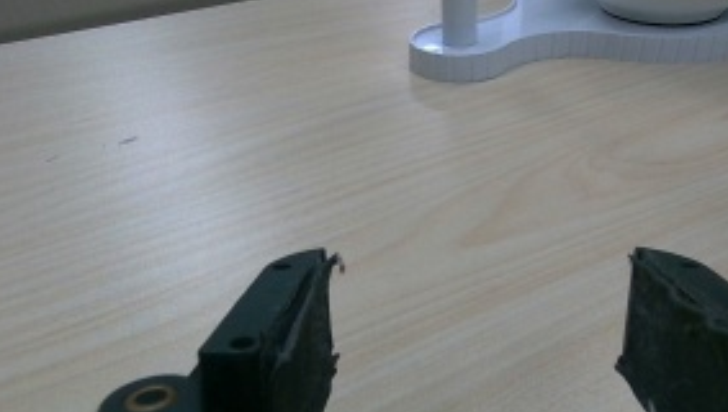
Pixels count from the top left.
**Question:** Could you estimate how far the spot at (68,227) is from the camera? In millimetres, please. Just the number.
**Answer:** 227

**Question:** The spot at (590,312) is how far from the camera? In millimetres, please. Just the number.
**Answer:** 162

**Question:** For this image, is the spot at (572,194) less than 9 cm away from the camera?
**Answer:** No.

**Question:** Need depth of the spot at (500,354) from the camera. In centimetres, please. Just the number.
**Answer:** 15.3

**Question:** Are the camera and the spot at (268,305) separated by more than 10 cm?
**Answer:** No.

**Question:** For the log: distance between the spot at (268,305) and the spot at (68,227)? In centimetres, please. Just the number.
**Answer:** 17.6

